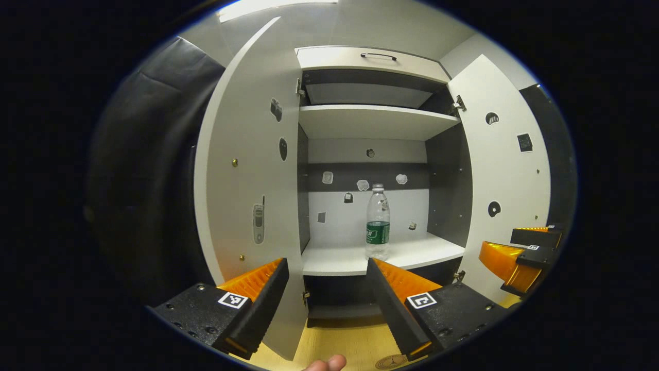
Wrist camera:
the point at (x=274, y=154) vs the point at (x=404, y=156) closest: The point at (x=274, y=154).
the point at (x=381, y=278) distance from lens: 10.4 cm.
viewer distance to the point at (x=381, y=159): 61.2 cm.
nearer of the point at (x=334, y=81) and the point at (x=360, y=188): The point at (x=334, y=81).
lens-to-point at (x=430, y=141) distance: 56.0 cm.
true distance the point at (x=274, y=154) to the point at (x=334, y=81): 41.8 cm.
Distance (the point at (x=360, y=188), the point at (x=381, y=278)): 52.0 cm.
